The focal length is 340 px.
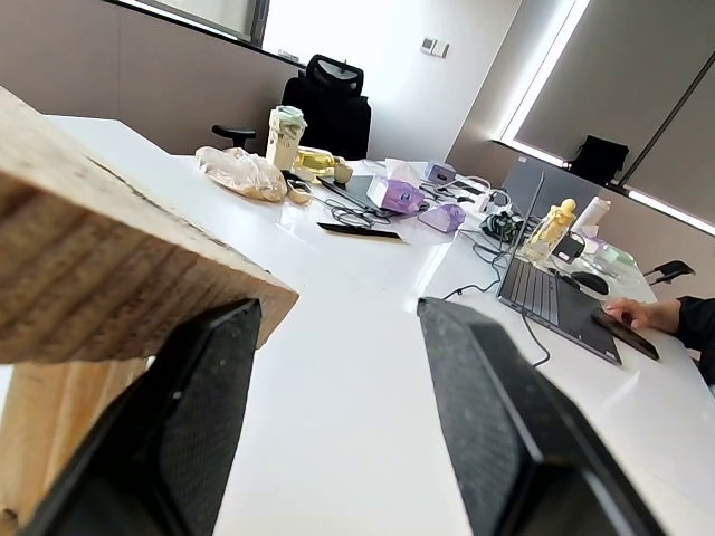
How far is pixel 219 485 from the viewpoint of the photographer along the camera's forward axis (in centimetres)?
7.3

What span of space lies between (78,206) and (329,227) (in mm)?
624

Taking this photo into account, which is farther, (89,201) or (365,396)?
(365,396)

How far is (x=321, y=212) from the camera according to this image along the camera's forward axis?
0.724 meters

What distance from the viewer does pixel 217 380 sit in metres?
0.072

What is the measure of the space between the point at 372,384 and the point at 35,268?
0.342 metres

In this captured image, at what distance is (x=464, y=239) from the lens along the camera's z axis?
887 millimetres

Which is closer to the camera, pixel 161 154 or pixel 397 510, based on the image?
pixel 397 510

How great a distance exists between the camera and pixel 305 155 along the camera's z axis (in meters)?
0.856

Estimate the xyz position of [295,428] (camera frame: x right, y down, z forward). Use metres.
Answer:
(-0.048, 0.124, 0.298)

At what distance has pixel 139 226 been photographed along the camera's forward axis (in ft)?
0.199

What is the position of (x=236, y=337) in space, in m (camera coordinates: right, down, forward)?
(-0.028, 0.012, 0.082)

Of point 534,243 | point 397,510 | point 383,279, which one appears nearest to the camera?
point 397,510

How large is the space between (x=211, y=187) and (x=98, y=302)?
65.8 centimetres

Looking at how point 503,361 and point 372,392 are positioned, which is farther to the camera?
point 372,392

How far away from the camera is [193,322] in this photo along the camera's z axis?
0.076 meters

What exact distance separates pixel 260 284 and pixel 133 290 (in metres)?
0.036

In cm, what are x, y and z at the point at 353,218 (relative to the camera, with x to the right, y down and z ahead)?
(0.6, -15.4, 75.6)

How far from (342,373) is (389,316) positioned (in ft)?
0.481

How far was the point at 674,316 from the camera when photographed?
774mm

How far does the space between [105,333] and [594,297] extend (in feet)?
3.321

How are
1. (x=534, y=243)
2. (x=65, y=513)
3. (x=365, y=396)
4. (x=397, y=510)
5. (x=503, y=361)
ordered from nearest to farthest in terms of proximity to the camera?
(x=65, y=513)
(x=503, y=361)
(x=397, y=510)
(x=365, y=396)
(x=534, y=243)

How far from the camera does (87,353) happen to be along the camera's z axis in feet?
0.211
